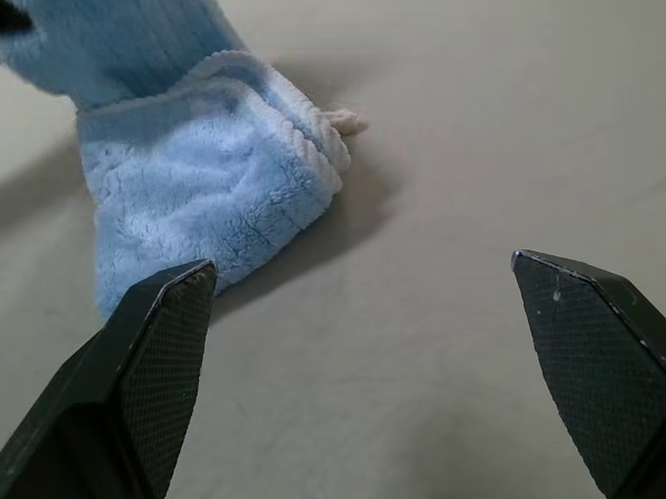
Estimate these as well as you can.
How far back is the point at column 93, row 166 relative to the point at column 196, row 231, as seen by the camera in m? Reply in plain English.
0.046 m more distance.
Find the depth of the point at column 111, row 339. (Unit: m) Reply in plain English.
The depth is 0.064 m.
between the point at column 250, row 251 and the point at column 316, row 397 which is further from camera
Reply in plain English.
Farther: the point at column 250, row 251
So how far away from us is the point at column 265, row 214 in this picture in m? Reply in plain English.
It's 0.167 m away.
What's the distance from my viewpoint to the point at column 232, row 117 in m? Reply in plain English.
0.193 m.
